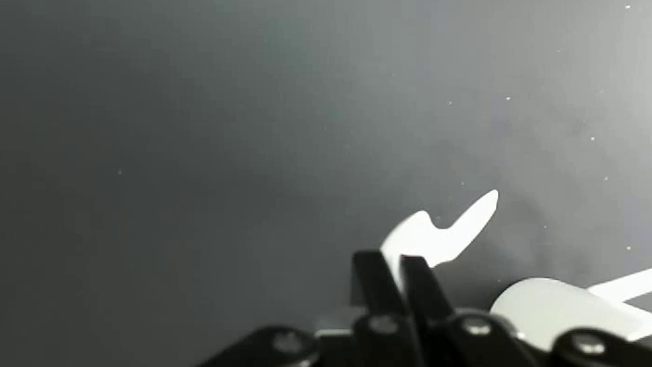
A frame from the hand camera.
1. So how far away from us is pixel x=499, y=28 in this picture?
44.9 centimetres
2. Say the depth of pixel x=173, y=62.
41.3 centimetres
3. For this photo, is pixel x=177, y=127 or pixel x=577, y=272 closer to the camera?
Pixel x=177, y=127
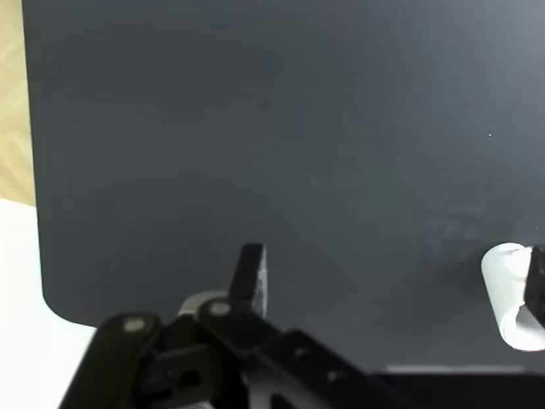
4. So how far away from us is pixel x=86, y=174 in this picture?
69.2 centimetres
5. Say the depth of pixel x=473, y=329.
74.9 centimetres
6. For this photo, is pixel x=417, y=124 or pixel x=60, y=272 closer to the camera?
Pixel x=417, y=124
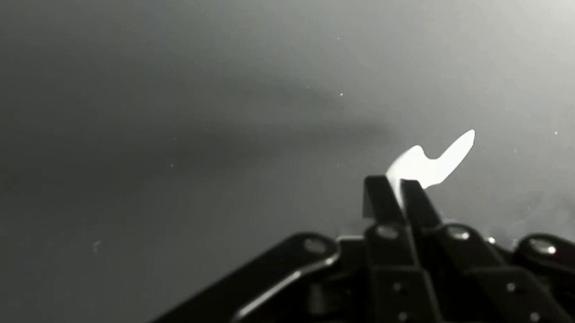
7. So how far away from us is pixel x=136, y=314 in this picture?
31.7 centimetres
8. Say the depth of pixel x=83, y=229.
29.2 centimetres
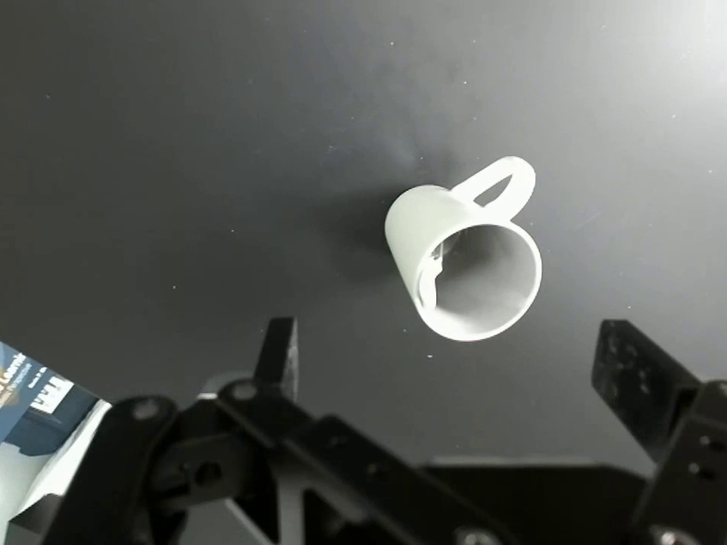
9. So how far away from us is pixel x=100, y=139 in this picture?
40.9 centimetres
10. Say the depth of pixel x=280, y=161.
43.7 centimetres
